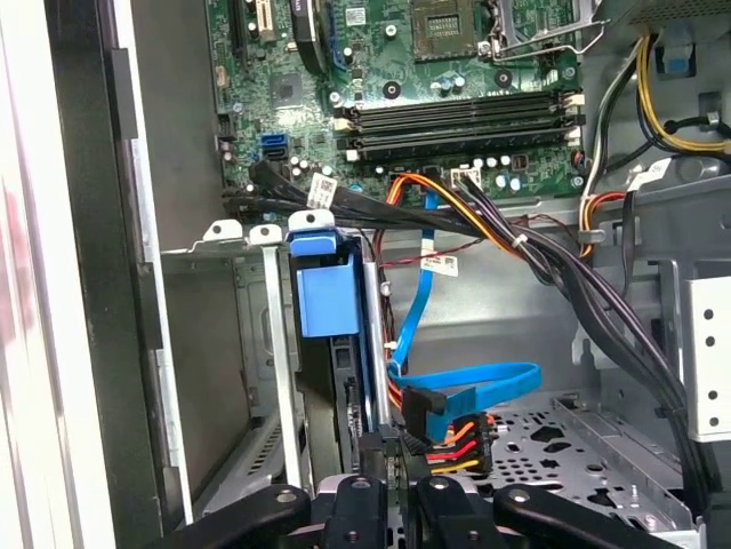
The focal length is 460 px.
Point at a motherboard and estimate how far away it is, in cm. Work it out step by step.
Position in the image: (359, 92)
Edges: (216, 99), (581, 99)
Size in the image = 581 - 216 = 365 px
Real size: about 24.0 cm
Depth = focal length * real size / size in the image = 460 * 24.0 / 365 = 30.2 cm
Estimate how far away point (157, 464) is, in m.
0.16
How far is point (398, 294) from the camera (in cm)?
32.8
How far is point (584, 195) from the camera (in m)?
0.29
